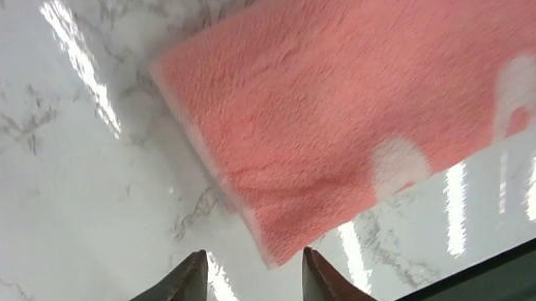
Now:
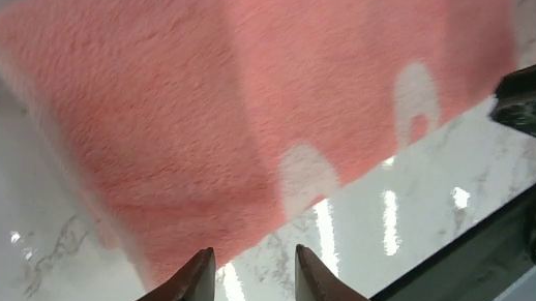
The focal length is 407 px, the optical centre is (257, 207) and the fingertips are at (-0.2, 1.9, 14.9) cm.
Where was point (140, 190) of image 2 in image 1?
[256, 177]
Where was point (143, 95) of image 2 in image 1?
[260, 110]
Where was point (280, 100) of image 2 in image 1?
[374, 102]
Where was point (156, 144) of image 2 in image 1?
[269, 144]
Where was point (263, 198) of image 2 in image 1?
[355, 183]
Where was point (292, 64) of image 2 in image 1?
[386, 72]
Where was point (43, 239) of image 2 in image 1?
[187, 203]
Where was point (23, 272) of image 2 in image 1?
[173, 225]
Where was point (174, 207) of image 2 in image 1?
[281, 189]
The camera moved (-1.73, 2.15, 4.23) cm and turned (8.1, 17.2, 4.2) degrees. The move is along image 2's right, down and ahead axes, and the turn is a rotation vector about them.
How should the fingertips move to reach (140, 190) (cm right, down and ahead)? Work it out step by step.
In image 1: (256, 177)
Lens distortion: small
Without the rotation = (256, 177) rotated by (-8.1, -17.2, -4.2) degrees = (130, 240)
Parallax in y = 240 − 190 = 50 px
Pixels from centre = 240 − 207 = 33 px
Depth = (focal length × move down − pixels from centre × move ahead) / parallax = (407 × 2.15 − 33 × 4.23) / 50 = (875.05 − 139.59) / 50 = 735.46 / 50 = 14.7 cm
Right of the camera = (x − centre x) × depth / focal length = (140 − 257) × 14.7 / 407 = -4.2 cm
Down from the camera = (y − centre y) × depth / focal length = (190 − 207) × 14.7 / 407 = -0.6 cm
Offset = (right, down, depth) − fingertips = (-4.2, -0.6, 14.7) − (-0.2, 1.9, 14.9) = (-4.0, -2.5, -0.2) cm
Would the fingertips close on that exact spot? no
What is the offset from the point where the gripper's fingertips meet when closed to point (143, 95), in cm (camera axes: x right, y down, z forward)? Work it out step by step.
In image 1: (260, 110)
Lens distortion: small
Without the rotation = (260, 110) rotated by (-8.1, -17.2, -4.2) degrees = (130, 171)
Parallax in y = 171 − 95 = 76 px
Pixels from centre = 171 − 207 = -36 px
Depth = (focal length × move down − pixels from centre × move ahead) / parallax = (407 × 2.15 − (-36) × 4.23) / 76 = (875.05 − (-152.28)) / 76 = 1027.33 / 76 = 13.5 cm
Right of the camera = (x − centre x) × depth / focal length = (143 − 257) × 13.5 / 407 = -3.8 cm
Down from the camera = (y − centre y) × depth / focal length = (95 − 207) × 13.5 / 407 = -3.7 cm
Offset = (right, down, depth) − fingertips = (-3.8, -3.7, 13.5) − (-0.2, 1.9, 14.9) = (-3.6, -5.6, -1.4) cm
Would the fingertips close on that exact spot? no
